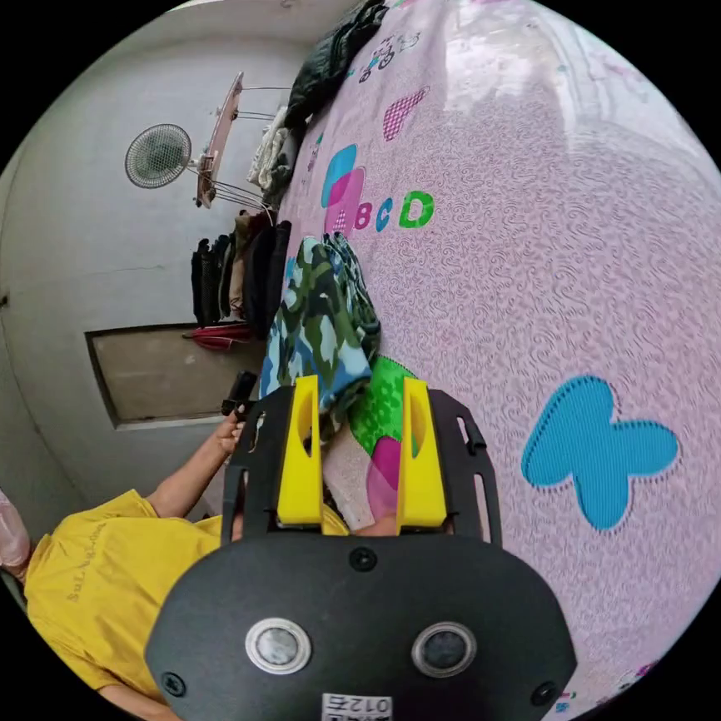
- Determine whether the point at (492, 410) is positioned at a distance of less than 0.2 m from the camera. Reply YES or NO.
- YES.
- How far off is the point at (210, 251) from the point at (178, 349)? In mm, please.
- Approx. 903 mm.
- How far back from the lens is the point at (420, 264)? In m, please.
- Approx. 0.192 m.
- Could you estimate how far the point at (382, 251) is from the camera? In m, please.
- Approx. 0.242 m.
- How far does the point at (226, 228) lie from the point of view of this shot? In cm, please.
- Approx. 121.9 cm.
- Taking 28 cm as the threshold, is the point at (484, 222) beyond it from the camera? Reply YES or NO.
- NO.
